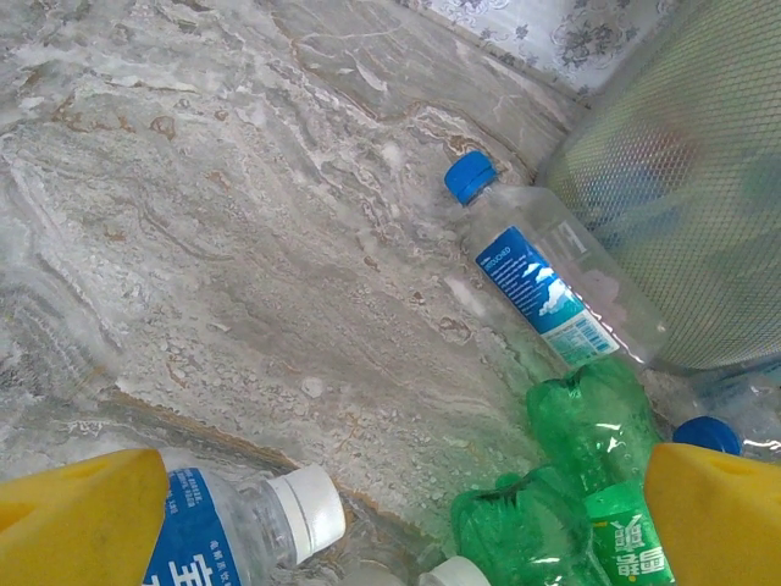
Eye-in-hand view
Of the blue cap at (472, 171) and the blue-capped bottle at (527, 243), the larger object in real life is the blue-capped bottle.
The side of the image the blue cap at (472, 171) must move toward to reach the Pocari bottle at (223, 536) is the left.
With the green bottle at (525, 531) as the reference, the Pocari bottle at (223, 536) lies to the left in the picture.
